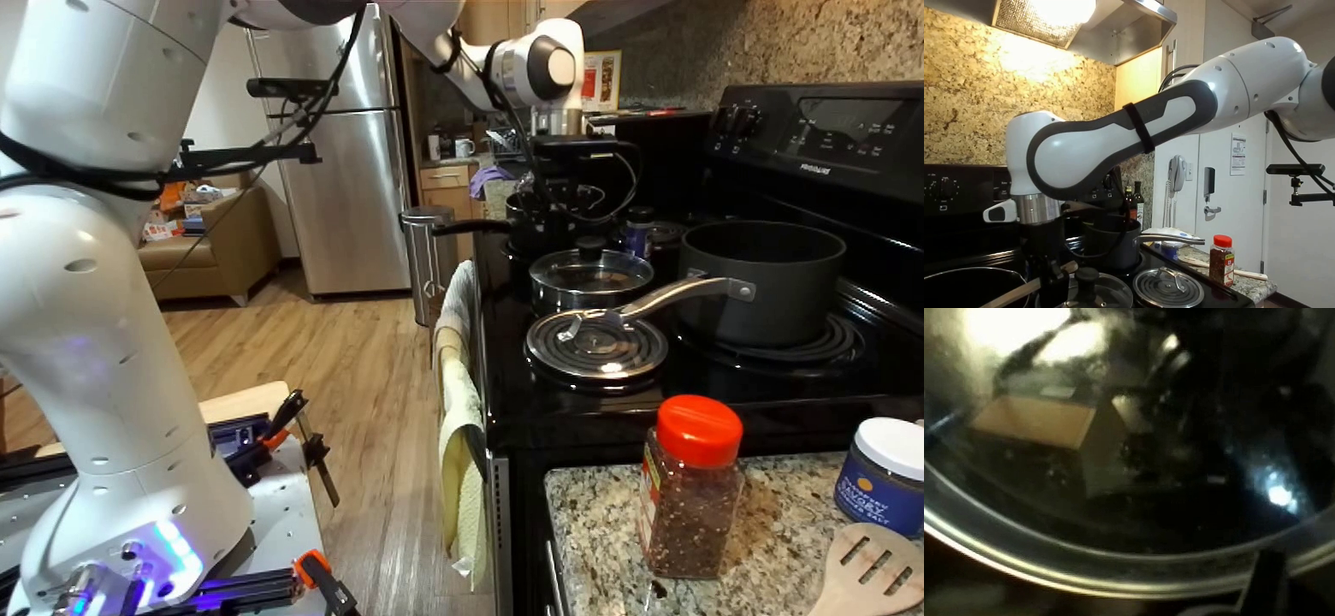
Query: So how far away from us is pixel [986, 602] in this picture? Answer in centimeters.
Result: about 22.9 cm
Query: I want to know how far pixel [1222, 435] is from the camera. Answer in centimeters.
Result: about 21.5 cm
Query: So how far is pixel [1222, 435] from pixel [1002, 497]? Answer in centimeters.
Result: about 7.2 cm
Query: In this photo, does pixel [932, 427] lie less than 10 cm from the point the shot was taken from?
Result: no
